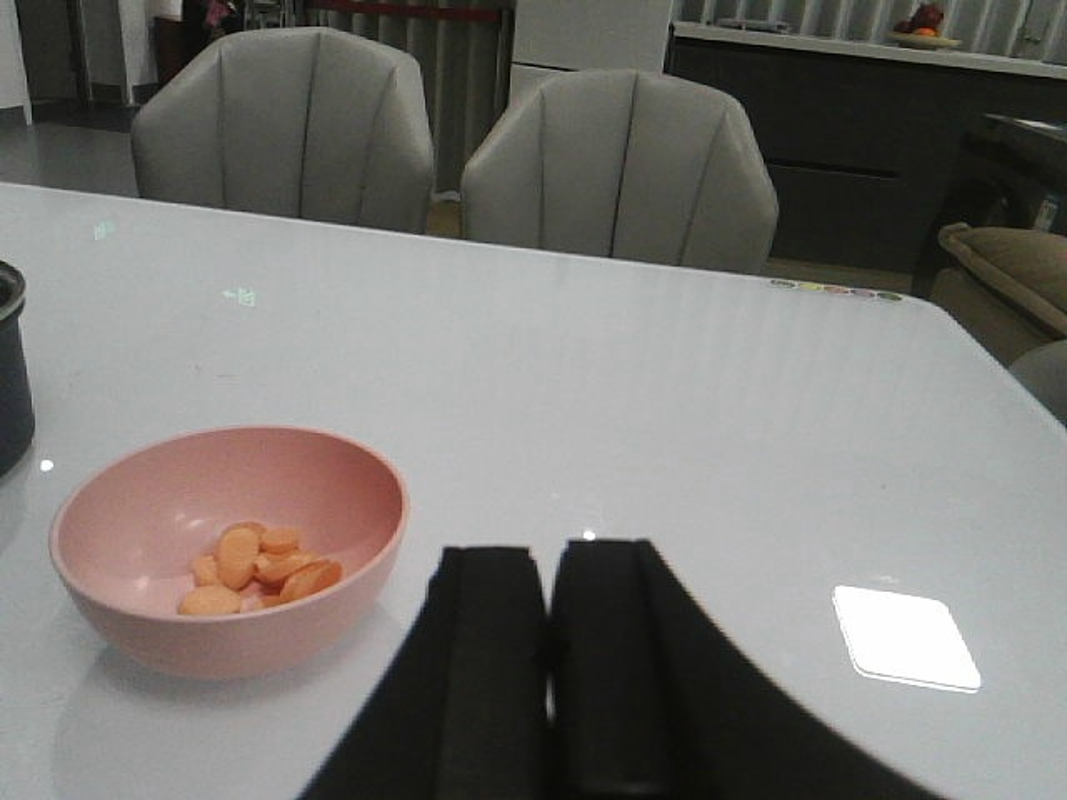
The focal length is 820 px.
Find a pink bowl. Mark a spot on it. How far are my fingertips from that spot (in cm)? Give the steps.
Where the fingertips would meet: at (550, 605), depth ≈ 11.7 cm
Pink bowl: at (127, 534), depth ≈ 34.6 cm
Forward = object depth - fingertip depth = 34.6 - 11.7 = 22.9 cm
Right of the fingertips ≈ -17.1 cm
Down from the fingertips ≈ 3.2 cm
Total distance = √(forward² + right² + down²) = √(22.9² + (-17.1)² + 3.2²) = 28.8 cm
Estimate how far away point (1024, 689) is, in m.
0.369
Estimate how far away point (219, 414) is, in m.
0.516
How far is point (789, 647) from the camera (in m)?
0.377
